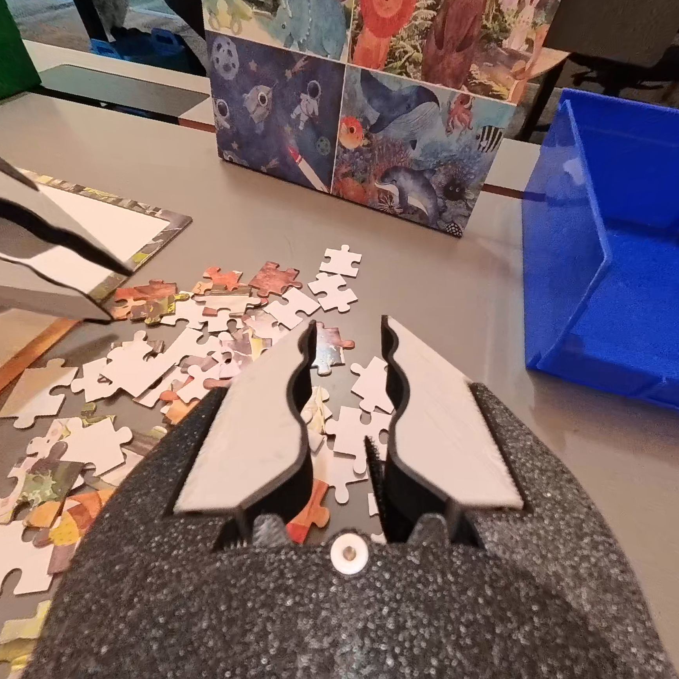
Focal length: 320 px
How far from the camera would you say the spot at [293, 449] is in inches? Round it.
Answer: 3 in.
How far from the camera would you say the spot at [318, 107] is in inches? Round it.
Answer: 13 in.
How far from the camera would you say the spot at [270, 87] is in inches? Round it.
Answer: 13 in.
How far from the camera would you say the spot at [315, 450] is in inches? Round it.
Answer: 7 in.
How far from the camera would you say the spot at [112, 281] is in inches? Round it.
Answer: 10 in.
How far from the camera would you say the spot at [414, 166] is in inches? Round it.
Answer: 12 in.
